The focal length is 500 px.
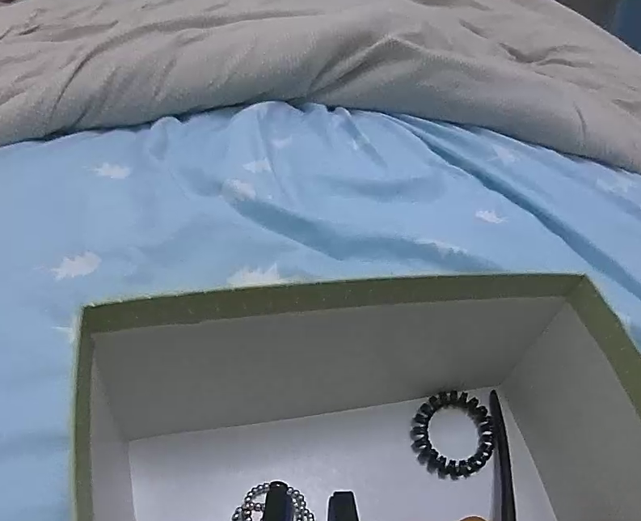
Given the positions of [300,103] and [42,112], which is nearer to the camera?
[42,112]

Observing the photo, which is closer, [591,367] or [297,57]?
[591,367]

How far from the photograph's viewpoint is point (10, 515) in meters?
0.196

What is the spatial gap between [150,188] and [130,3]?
623 mm

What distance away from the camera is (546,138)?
0.630 meters

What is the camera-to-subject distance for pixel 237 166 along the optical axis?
0.441 meters

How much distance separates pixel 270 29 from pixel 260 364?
0.462 meters

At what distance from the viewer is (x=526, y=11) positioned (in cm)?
97.5

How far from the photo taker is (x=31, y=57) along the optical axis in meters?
0.522

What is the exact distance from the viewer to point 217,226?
384mm

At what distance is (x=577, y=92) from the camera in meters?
0.718

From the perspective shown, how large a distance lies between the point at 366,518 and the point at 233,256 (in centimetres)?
20.6

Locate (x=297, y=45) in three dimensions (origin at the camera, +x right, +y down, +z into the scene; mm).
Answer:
(-25, -250, 538)

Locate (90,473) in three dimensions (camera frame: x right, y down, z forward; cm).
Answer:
(-7.7, 6.7, 14.2)

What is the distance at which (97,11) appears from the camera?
2.504ft

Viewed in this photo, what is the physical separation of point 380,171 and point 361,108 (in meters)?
0.145

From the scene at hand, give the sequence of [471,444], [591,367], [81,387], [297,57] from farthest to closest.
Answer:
[297,57]
[471,444]
[591,367]
[81,387]

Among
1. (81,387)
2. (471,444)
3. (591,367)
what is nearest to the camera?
(81,387)

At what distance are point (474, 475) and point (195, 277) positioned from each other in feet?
0.728

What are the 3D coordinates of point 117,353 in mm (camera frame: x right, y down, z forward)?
(-82, 35, 187)

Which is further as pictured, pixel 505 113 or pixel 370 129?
pixel 505 113

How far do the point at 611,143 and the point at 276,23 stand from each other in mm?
508

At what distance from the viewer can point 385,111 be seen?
1.946ft
